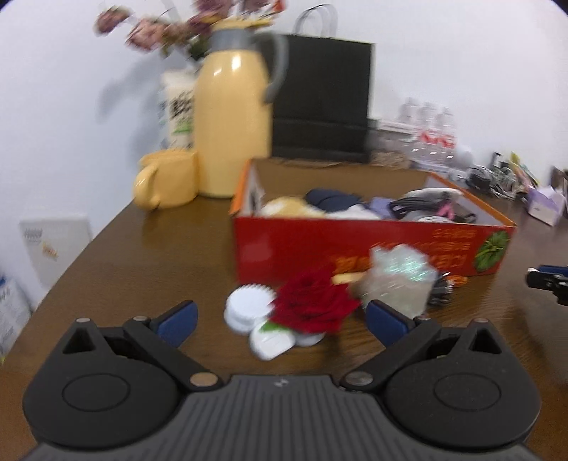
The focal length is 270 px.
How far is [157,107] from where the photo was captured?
57.8cm

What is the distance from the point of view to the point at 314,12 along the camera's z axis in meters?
0.485

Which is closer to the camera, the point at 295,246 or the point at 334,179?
the point at 295,246

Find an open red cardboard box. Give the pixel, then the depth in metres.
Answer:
(355, 244), 0.218 metres

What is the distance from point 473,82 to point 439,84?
0.510 feet

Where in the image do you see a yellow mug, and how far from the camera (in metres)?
(166, 184), 0.376 metres

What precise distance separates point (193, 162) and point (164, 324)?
35.2 centimetres

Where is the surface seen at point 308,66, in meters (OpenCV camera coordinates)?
(0.055, -0.362, 0.475)

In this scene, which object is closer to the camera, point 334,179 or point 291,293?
point 291,293

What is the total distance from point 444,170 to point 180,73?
65.2 centimetres

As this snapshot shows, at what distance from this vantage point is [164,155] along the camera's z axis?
418 millimetres

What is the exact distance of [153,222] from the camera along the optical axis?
1.139 feet

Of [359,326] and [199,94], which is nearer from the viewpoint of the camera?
[359,326]

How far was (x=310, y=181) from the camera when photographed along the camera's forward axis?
0.423 m

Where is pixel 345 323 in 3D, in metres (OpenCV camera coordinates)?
(0.051, 0.070, 0.201)

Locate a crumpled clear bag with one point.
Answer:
(399, 279)

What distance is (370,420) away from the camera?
0.145 feet

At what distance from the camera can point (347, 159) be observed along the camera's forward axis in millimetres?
561

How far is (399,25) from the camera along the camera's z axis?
0.496m

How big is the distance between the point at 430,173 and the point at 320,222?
13.28 inches
